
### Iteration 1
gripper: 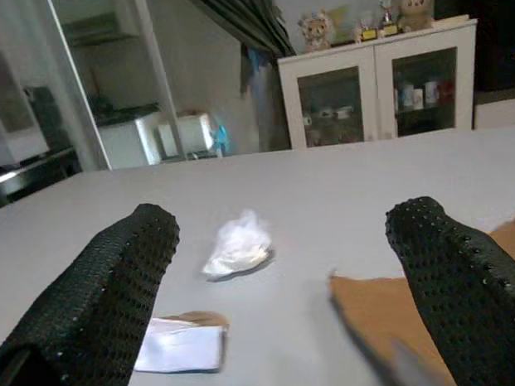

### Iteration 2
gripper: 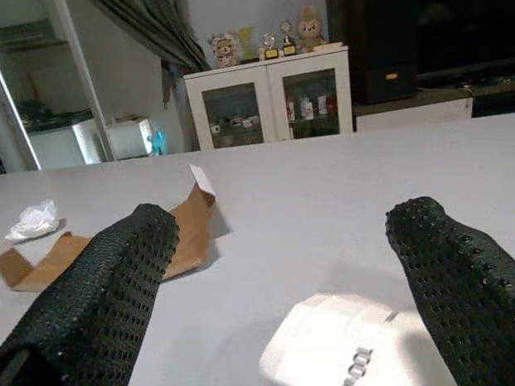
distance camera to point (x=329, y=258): 30.5cm
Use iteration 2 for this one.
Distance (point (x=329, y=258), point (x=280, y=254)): 4.8cm
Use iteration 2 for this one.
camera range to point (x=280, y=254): 32.4cm
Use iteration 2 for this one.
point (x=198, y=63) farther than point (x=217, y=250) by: 111.8cm
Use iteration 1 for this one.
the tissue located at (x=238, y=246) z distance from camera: 29.2cm
